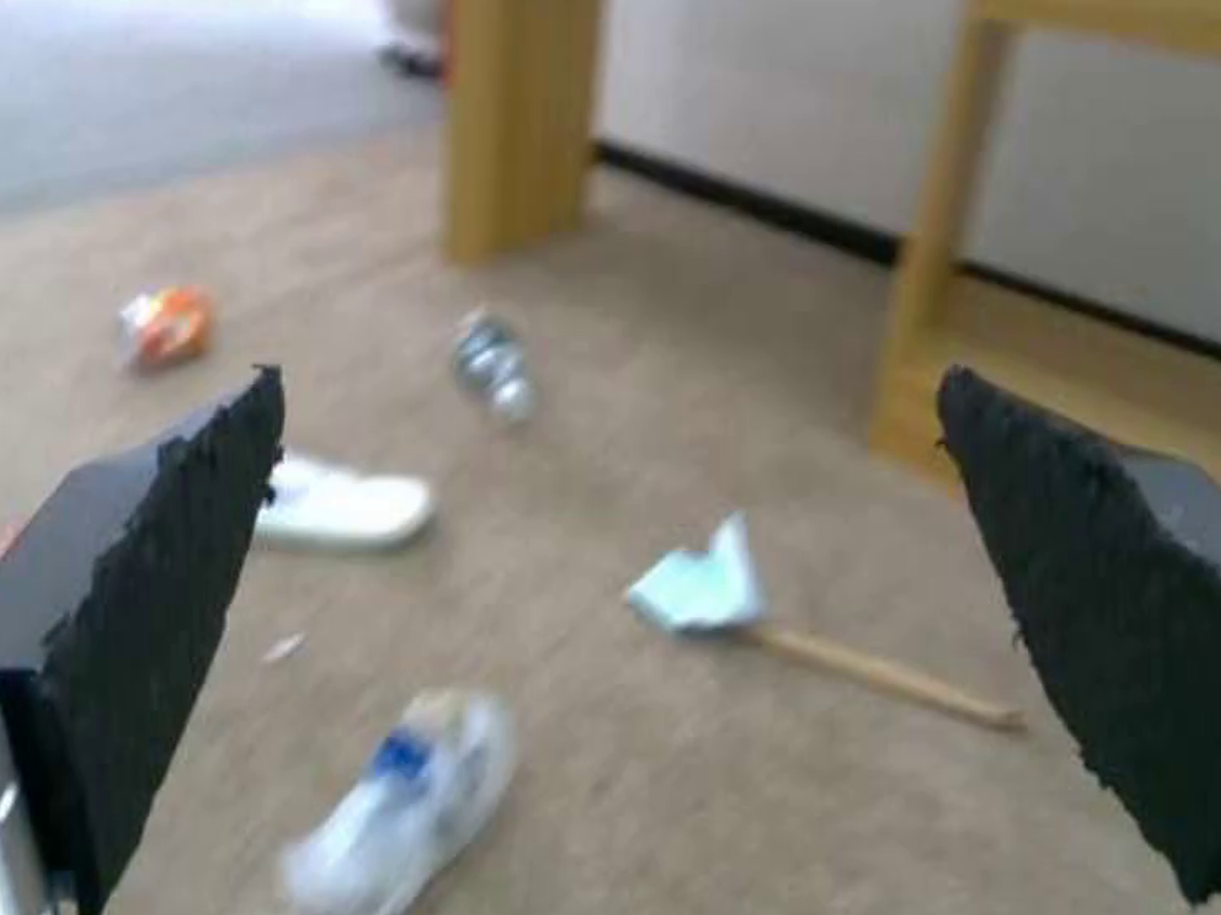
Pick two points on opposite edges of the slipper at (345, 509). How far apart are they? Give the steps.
Real size: about 7.3 cm
Edge pixels: (338, 548), (353, 471)
Size in the image = sqrt((353 - 338)^2 + (548 - 471)^2) = 78 px
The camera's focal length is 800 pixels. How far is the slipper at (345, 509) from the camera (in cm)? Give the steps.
Depth = focal length * real size / size in the image = 800 * 7.3 / 78 = 74.9 cm
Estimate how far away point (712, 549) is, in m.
0.75
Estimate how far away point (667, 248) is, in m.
1.49
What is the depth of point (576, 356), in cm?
111.6
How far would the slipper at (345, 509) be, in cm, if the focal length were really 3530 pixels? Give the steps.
Depth = focal length * real size / size in the image = 3530 * 7.3 / 78 = 330.4 cm
